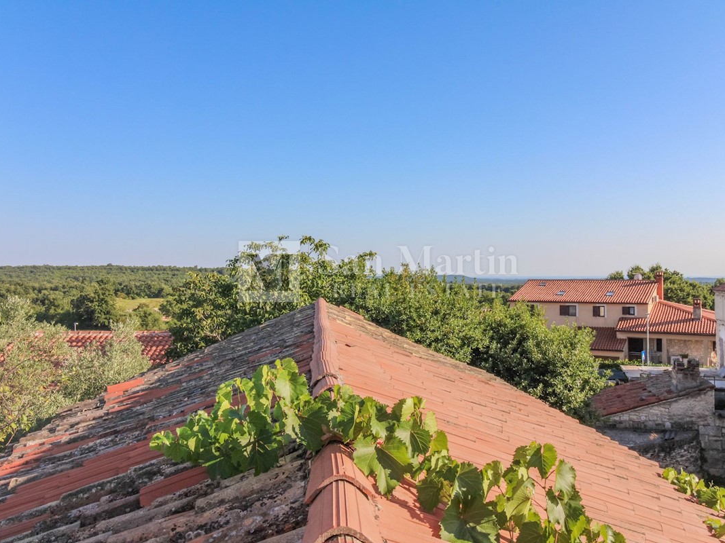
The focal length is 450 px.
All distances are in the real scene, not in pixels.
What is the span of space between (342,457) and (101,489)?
69.6 inches

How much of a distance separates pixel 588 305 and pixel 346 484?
4095 cm

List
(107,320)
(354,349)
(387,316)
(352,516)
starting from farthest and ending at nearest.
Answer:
(107,320) → (387,316) → (354,349) → (352,516)

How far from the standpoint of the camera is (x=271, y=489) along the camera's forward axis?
1847 mm

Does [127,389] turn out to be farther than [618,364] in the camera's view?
No

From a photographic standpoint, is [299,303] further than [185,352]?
No

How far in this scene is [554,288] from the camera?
4109cm

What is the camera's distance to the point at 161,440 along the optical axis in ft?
7.10

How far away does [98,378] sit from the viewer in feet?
43.1

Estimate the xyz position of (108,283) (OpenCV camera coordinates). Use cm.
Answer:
(-2575, 124, 4633)

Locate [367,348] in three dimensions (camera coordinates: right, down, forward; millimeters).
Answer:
(65, 882, 5098)

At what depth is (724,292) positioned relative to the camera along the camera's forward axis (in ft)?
72.2

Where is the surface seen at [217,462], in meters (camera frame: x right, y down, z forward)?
(-0.64, 0.84, 1.99)

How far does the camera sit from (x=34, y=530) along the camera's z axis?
240 cm

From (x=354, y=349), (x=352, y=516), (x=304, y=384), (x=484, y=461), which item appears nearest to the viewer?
(x=352, y=516)

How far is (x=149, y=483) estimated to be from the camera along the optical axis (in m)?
2.42

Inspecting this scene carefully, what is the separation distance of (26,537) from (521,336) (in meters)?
12.1

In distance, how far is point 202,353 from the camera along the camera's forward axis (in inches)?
334

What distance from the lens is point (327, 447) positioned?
185 centimetres

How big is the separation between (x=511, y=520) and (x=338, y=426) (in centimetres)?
73

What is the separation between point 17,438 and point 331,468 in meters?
14.1

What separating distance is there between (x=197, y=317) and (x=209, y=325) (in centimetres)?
75

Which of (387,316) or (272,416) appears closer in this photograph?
(272,416)
